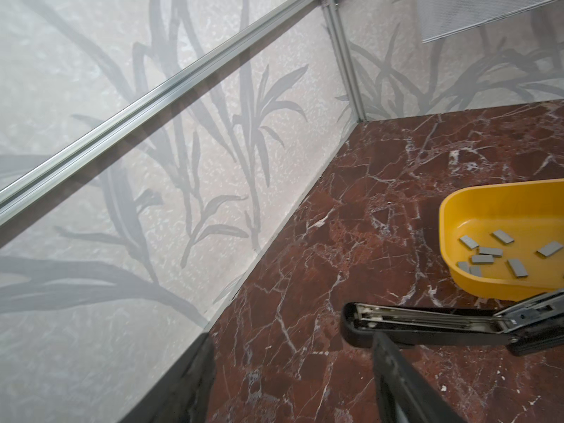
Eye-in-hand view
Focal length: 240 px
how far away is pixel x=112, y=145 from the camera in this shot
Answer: around 38.0 centimetres
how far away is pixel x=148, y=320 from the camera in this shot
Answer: around 48.5 centimetres
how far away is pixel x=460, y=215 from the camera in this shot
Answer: around 40.0 centimetres
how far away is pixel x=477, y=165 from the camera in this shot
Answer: around 47.8 centimetres
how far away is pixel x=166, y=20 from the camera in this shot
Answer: around 44.1 centimetres
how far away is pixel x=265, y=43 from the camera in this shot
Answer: around 59.0 centimetres
